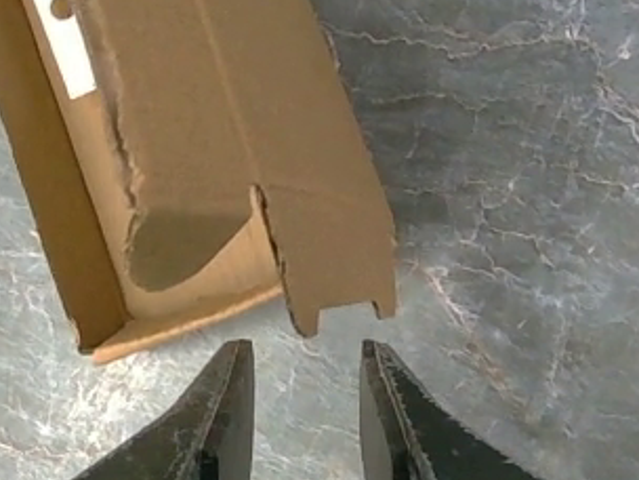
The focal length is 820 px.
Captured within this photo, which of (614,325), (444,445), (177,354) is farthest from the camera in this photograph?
(177,354)

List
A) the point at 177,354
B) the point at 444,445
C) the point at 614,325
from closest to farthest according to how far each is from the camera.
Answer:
1. the point at 444,445
2. the point at 614,325
3. the point at 177,354

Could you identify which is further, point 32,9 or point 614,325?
point 32,9

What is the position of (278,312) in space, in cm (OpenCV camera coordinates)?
(-1.1, 2.0, 22.6)

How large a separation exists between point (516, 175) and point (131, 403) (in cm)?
12.3

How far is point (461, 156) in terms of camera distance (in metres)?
0.218

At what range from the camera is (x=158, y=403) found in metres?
0.230

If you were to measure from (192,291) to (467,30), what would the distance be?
10.3cm

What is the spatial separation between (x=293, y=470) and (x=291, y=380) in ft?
0.080

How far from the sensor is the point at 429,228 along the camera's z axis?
0.717ft

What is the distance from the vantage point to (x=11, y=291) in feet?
0.791

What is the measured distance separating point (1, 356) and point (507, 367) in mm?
145

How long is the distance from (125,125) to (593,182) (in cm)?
13.8

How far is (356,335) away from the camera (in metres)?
0.220

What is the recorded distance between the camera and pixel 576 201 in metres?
0.212

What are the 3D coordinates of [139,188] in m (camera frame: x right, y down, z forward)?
(-0.024, -0.007, 0.111)

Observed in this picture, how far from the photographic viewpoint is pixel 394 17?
22.4cm

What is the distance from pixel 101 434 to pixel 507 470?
0.169m

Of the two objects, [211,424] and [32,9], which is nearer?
[211,424]

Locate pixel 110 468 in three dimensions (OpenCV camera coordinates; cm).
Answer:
(-2.3, 2.5, 8.9)

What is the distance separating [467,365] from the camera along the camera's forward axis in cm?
21.4

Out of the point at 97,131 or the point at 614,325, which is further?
the point at 97,131

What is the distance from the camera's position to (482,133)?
21.7 centimetres
